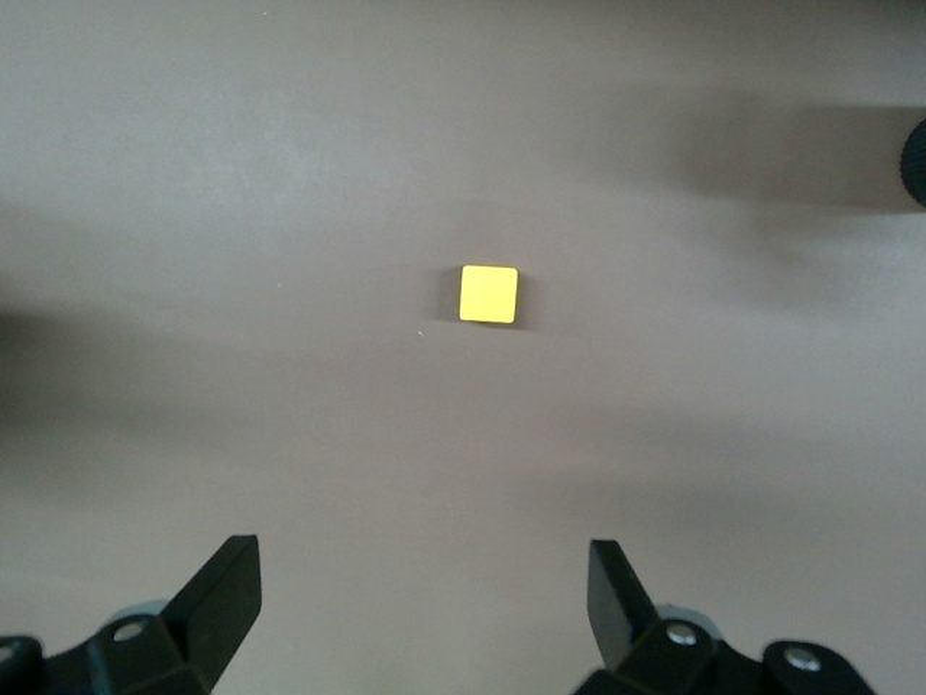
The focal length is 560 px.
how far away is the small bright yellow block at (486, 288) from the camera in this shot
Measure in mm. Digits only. 518
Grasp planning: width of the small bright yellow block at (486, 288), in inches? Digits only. 1.9
